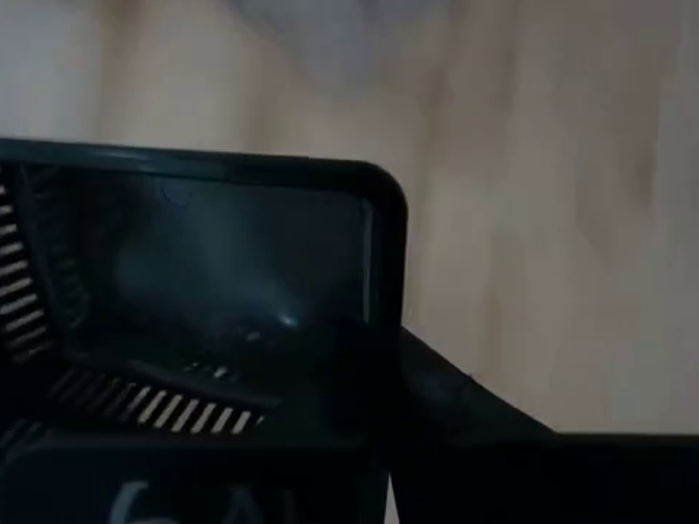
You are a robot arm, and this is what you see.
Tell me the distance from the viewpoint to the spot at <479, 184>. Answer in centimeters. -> In this image, the depth of the spot at <479, 184> is roughly 31.7 cm.
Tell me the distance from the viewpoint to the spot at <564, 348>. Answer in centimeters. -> In this image, the depth of the spot at <564, 348> is roughly 30.2 cm.
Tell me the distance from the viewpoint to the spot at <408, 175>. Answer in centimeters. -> In this image, the depth of the spot at <408, 175> is roughly 32.3 cm.
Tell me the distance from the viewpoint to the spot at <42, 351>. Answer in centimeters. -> In this image, the depth of the spot at <42, 351> is roughly 21.5 cm.
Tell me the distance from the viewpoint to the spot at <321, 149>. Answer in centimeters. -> In this image, the depth of the spot at <321, 149> is roughly 33.3 cm.
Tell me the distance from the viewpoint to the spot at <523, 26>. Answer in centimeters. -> In this image, the depth of the spot at <523, 26> is roughly 32.3 cm.
